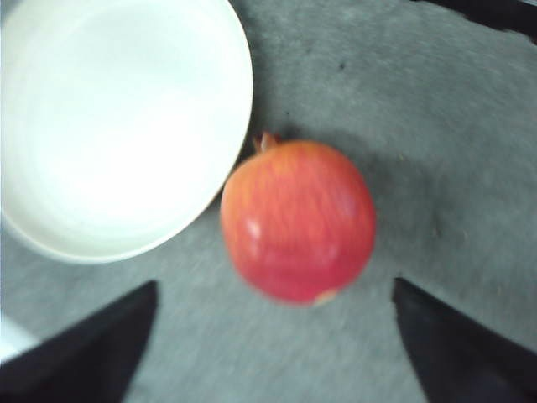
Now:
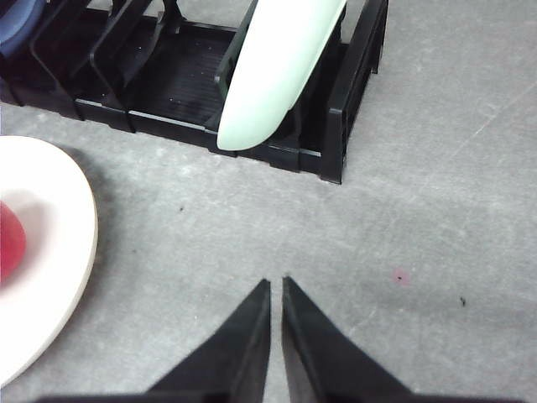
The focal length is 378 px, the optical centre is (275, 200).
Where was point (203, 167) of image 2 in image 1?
[371, 12]
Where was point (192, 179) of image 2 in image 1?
[356, 27]
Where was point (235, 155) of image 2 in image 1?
[416, 0]
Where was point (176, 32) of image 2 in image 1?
out of view
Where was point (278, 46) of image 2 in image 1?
out of view
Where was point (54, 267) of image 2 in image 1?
[202, 121]
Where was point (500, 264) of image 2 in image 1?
out of view
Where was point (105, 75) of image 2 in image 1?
out of view
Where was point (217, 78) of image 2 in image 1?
out of view
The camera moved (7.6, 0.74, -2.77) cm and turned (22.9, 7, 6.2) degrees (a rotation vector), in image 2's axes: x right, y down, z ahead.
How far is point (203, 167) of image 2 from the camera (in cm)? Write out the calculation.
Match in image 1: (371, 12)
Lens distortion: small
Without the rotation = (371, 12) rotated by (-22.9, -7, -6.2) degrees = (305, 173)
Disparity in x = 305 - 203 = 102 px
Pixels from centre = 305 - 275 = 30 px
Depth = (focal length * move right - pixels from centre * move ahead) / disparity = (378 * 7.6 - 30 * (-2.77)) / 102 = (2872.8 - (-83.1)) / 102 = 2955.9 / 102 = 29.0 cm
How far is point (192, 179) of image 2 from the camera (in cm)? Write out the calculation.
Match in image 1: (356, 27)
Lens distortion: small
Without the rotation = (356, 27) rotated by (-22.9, -7, -6.2) degrees = (294, 186)
Disparity in x = 294 - 192 = 102 px
Pixels from centre = 294 - 275 = 19 px
Depth = (focal length * move right - pixels from centre * move ahead) / disparity = (378 * 7.6 - 19 * (-2.77)) / 102 = (2872.8 - (-52.63)) / 102 = 2925.43 / 102 = 28.7 cm
